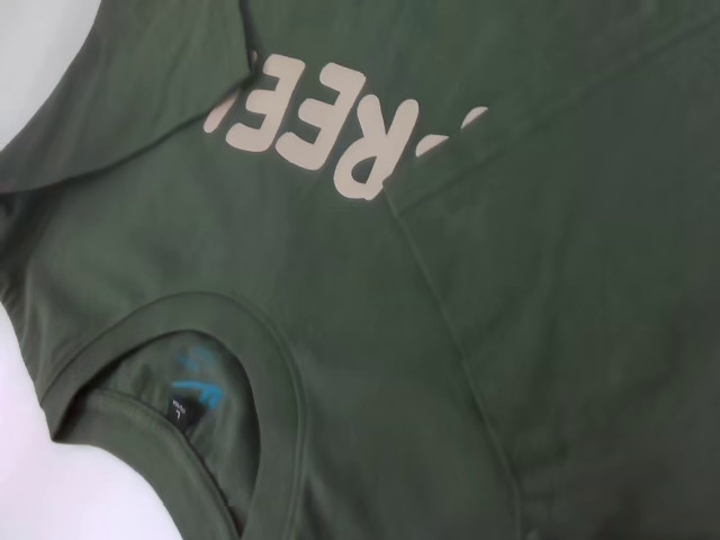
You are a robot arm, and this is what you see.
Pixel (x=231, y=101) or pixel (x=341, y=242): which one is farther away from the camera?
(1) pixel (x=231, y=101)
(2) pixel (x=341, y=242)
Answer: (1)
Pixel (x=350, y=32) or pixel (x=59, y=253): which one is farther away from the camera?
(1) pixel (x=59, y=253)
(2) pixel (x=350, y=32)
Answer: (1)
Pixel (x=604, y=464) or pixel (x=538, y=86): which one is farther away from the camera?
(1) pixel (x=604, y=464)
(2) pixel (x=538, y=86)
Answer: (2)
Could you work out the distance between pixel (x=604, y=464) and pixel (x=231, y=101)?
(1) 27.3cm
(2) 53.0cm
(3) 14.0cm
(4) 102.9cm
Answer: (1)
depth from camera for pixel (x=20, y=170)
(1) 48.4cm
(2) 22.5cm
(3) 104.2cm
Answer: (1)
